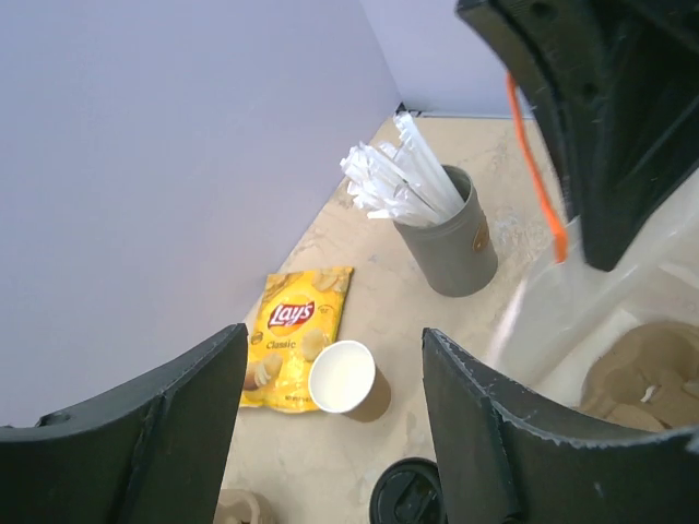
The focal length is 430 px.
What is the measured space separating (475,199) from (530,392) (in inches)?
17.14

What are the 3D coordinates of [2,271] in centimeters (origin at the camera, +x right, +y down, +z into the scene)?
(-41.3, 0.7, 49.1)

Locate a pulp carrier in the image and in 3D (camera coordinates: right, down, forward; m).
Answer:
(644,371), at (0.249, 0.092, 0.363)

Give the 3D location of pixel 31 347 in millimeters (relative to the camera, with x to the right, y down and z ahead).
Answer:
(-411, 104, 531)

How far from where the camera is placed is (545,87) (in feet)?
0.489

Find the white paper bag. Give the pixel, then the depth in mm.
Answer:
(612, 295), 196 mm

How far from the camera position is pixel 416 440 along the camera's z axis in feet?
1.678

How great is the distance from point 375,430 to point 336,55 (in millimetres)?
647

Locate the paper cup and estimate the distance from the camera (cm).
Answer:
[347,380], 50.4 cm

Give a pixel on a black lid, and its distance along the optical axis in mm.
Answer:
[410, 497], 388 mm

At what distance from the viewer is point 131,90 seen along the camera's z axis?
545mm

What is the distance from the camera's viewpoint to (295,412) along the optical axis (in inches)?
23.33

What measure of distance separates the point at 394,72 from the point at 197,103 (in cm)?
45.5

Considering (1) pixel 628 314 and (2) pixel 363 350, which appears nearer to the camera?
(1) pixel 628 314

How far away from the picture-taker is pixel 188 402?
9.3cm

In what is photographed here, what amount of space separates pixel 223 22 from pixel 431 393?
2.158ft

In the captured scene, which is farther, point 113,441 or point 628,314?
point 628,314

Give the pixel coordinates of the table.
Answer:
[437,322]

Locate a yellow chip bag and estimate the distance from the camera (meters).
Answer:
[293, 338], 0.652 meters

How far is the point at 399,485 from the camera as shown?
1.302 feet

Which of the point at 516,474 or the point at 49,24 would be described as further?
the point at 49,24

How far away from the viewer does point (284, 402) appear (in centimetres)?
60.3

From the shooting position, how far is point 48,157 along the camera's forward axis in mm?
497
